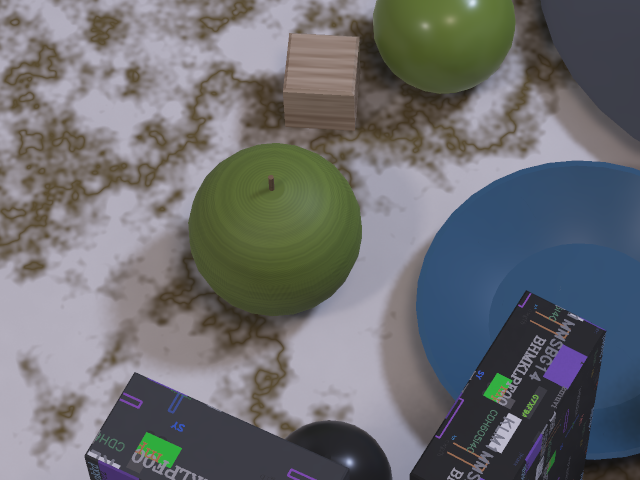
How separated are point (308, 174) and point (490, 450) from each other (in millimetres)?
230

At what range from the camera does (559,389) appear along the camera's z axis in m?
0.955

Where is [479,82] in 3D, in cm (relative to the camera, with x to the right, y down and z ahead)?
(7.9, -7.8, 121.4)

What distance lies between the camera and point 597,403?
1.146m

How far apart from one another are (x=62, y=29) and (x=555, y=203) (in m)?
0.272

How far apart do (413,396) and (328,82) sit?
0.532 feet

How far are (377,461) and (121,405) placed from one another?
0.566 ft

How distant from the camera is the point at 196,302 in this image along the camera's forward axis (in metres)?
1.182

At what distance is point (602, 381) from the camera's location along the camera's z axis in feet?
3.776

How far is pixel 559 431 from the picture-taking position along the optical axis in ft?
3.207

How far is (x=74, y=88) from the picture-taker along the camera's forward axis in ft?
4.083

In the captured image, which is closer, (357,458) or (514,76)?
(357,458)

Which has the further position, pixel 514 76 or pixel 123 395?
pixel 514 76

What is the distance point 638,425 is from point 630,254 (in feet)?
0.313

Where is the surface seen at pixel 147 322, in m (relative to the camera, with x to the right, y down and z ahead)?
(-0.082, 0.039, 1.177)

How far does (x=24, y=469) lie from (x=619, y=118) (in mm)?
335

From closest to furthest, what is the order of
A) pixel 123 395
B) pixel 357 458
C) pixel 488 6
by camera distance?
pixel 123 395, pixel 357 458, pixel 488 6

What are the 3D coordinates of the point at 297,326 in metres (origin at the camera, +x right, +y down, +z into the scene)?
(-0.011, 0.041, 1.174)

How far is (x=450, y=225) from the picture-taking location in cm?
117.2

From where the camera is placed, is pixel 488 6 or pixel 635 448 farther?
pixel 488 6

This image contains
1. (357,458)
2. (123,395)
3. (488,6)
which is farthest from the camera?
(488,6)

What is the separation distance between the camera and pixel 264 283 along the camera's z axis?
3.692ft

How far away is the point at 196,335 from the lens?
1173 millimetres
